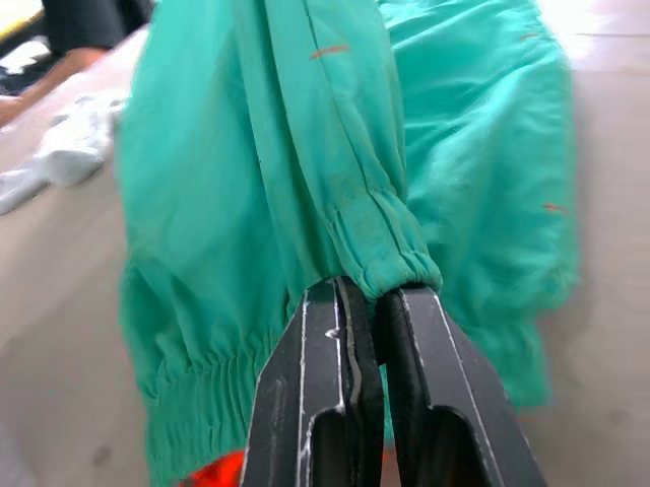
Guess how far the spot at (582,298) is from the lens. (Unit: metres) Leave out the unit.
0.141
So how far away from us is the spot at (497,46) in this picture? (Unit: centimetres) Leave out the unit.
22.6
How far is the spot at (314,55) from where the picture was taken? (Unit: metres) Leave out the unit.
0.104
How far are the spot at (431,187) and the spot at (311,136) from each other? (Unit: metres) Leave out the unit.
0.081
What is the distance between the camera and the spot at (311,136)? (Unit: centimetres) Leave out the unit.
10.0
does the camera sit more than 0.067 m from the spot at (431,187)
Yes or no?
Yes.
